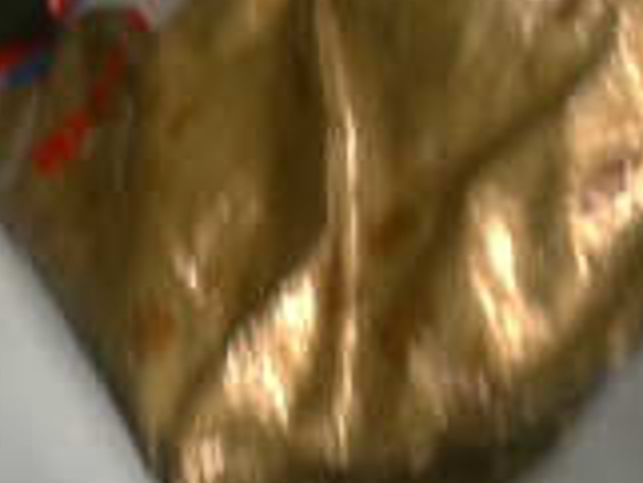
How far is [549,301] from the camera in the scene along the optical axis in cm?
9.0

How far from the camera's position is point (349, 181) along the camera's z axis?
9.9cm

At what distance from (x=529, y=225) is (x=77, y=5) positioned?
0.102 meters

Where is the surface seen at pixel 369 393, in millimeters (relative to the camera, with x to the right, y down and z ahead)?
(5, 16, 93)

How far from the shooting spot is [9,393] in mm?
158

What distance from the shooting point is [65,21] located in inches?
6.24

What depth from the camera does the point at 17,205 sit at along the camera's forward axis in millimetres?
153

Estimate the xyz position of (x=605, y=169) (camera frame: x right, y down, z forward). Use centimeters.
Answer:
(2.9, -0.7, 9.1)

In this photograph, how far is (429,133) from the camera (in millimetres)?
99

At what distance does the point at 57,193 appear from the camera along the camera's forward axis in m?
0.140

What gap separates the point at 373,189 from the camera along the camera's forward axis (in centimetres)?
9.9

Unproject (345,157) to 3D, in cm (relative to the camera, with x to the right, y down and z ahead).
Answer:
(0.3, -0.9, 10.0)

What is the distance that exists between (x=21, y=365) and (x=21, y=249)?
0.025 meters

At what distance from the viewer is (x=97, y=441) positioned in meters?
0.148

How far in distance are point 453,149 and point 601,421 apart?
0.166ft
